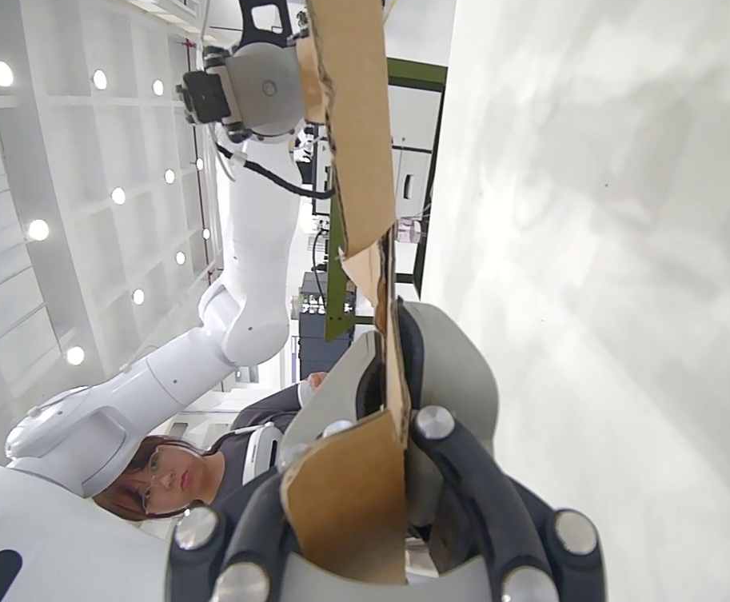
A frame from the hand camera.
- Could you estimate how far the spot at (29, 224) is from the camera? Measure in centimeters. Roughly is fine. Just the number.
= 443
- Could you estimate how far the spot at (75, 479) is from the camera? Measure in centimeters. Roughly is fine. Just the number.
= 47
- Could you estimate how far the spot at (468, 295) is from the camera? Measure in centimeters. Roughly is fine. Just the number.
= 48
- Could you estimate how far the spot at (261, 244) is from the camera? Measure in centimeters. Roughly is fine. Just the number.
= 42
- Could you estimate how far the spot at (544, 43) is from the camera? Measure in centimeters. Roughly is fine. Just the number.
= 31
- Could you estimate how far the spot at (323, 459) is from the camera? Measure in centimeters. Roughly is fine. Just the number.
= 7
